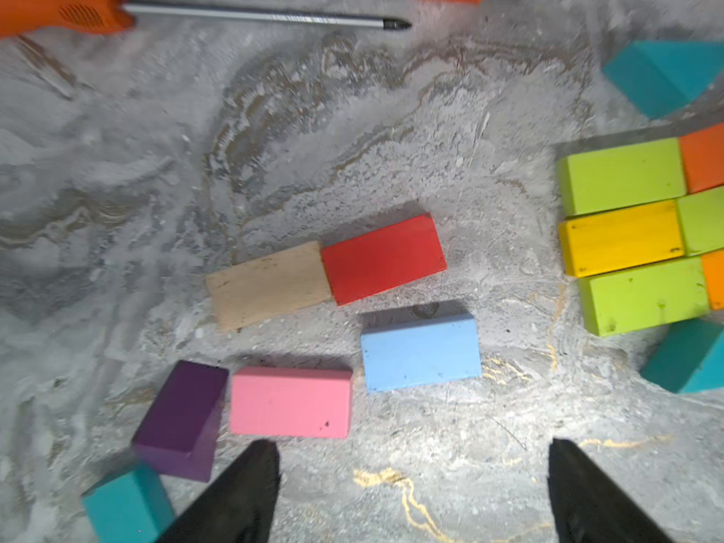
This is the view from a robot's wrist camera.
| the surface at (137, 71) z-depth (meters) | 0.217 |
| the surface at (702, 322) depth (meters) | 0.169 |
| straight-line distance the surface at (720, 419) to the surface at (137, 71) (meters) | 0.372 |
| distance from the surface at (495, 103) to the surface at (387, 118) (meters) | 0.061 |
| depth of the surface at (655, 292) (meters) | 0.173 |
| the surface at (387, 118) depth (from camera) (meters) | 0.201 |
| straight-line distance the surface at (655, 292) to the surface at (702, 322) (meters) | 0.028 |
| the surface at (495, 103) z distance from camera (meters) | 0.193 |
